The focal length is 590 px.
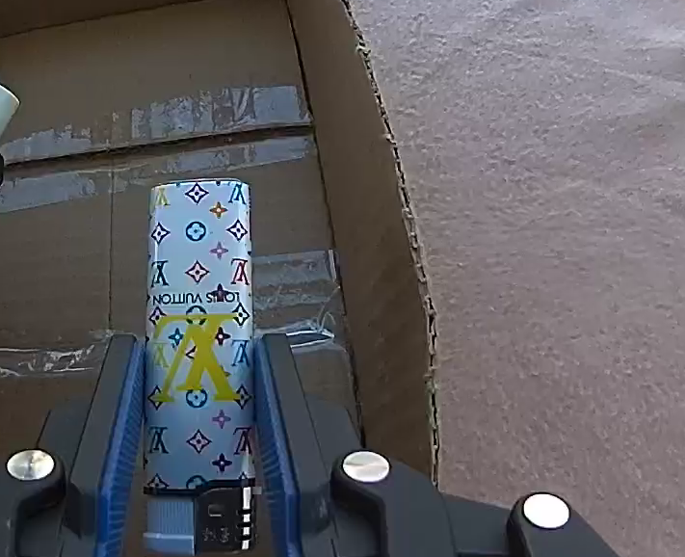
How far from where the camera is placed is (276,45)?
23.0 cm

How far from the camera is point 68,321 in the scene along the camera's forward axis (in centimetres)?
18.6

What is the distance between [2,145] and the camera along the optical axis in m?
0.209

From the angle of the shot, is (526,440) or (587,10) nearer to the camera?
(526,440)

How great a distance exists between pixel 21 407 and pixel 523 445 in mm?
165

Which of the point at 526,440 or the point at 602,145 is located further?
the point at 602,145

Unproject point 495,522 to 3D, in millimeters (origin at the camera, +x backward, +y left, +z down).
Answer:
(-81, -24, 36)

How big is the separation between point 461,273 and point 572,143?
7.7cm

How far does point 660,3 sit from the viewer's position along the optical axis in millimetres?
260

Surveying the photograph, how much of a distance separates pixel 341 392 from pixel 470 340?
4.8 centimetres

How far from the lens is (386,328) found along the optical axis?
0.155 metres

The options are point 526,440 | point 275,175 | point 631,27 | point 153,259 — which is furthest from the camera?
point 631,27

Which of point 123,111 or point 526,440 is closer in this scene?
point 526,440

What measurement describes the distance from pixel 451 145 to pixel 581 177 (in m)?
0.055

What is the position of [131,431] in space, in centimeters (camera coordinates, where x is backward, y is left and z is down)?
(-9.7, 3.5, 2.8)

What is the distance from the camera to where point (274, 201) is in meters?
0.207

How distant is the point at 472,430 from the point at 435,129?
11.3 centimetres

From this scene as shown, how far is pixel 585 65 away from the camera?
9.55 inches

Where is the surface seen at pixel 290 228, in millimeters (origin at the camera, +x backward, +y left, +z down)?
(-203, 18, -17)

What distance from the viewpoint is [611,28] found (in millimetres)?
252

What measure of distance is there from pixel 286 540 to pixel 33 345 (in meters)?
0.144

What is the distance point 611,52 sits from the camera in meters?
0.246

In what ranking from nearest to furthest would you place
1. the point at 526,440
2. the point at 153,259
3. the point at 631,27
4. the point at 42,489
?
the point at 42,489
the point at 153,259
the point at 526,440
the point at 631,27
